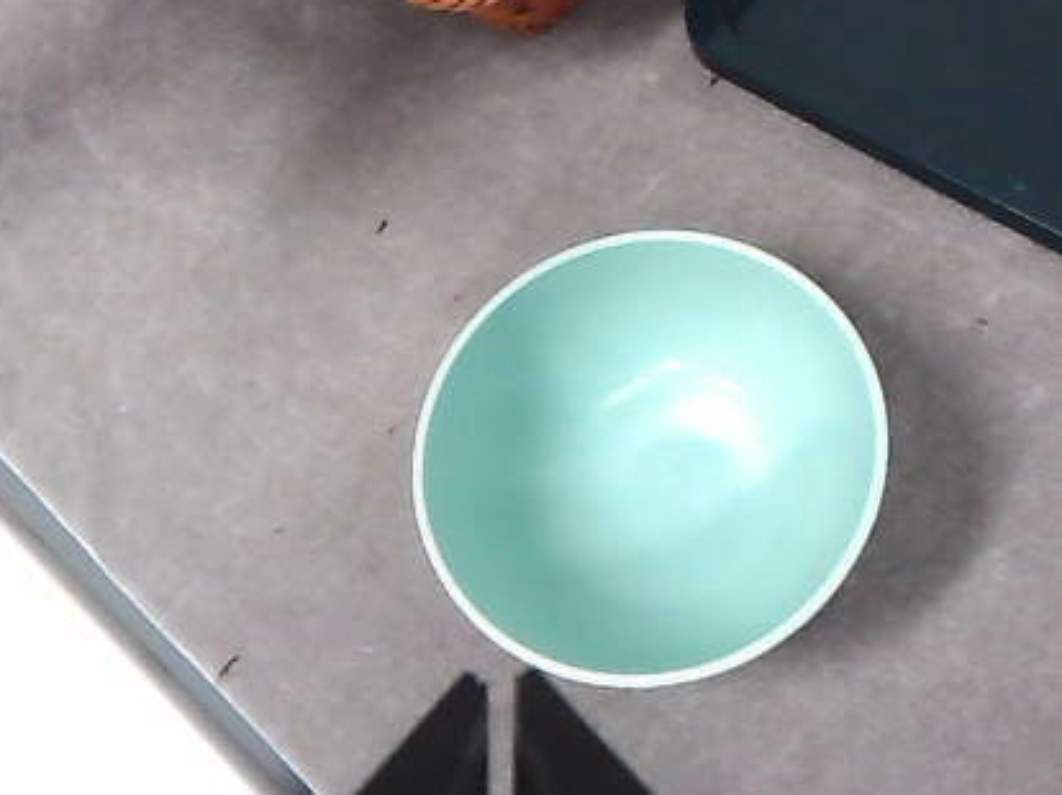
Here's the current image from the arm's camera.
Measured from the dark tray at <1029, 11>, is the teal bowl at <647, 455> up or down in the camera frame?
down
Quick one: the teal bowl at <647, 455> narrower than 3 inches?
no
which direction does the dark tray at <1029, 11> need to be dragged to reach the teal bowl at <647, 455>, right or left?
left
